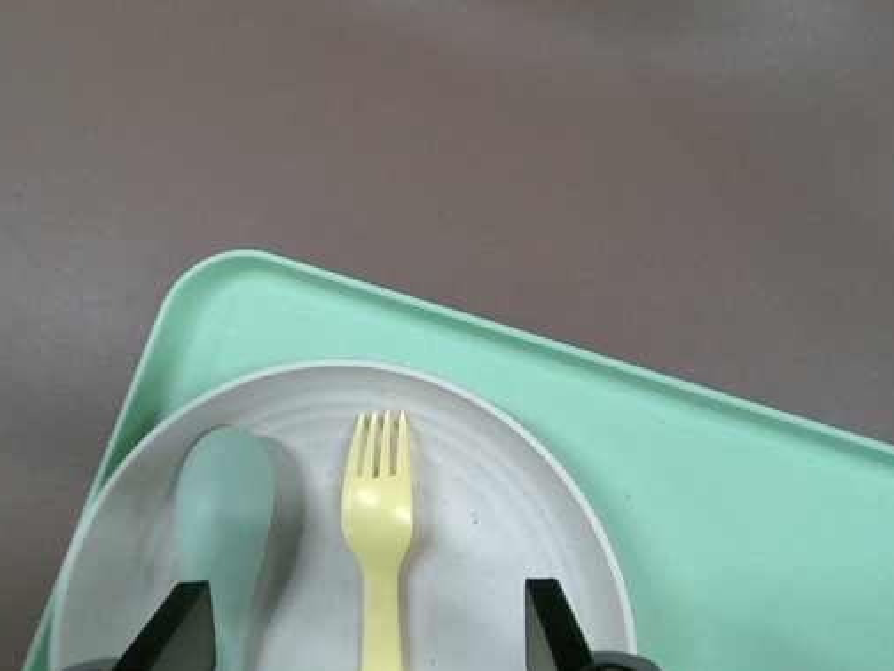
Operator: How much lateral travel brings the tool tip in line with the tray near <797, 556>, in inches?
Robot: It's 5.7 inches to the right.
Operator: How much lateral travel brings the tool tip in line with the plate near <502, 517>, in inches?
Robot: It's 1.7 inches to the right.
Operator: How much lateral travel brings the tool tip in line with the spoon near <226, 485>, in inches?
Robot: It's 2.1 inches to the left.
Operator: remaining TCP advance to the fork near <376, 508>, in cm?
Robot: About 7.5 centimetres.
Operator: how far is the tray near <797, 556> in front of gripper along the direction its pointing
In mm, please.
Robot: Something like 71 millimetres.
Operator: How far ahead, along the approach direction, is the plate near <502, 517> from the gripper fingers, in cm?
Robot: Close to 8.2 centimetres.
